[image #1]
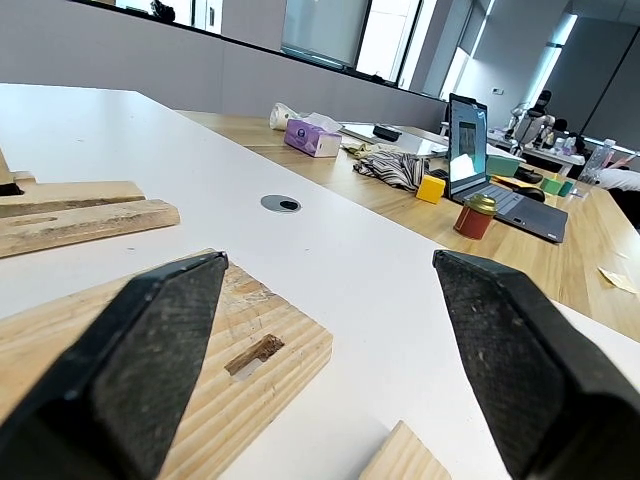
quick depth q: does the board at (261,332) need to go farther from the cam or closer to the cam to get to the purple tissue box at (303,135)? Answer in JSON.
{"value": "farther"}

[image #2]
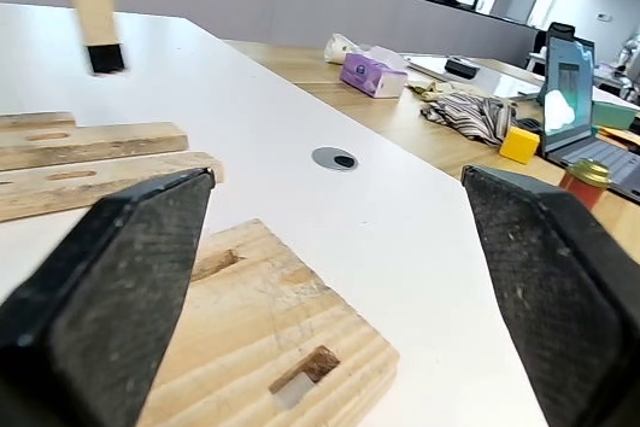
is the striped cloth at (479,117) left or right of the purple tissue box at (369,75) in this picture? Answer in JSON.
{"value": "right"}

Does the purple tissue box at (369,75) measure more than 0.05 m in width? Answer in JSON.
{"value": true}

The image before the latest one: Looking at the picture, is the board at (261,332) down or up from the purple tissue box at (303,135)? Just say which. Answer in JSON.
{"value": "down"}

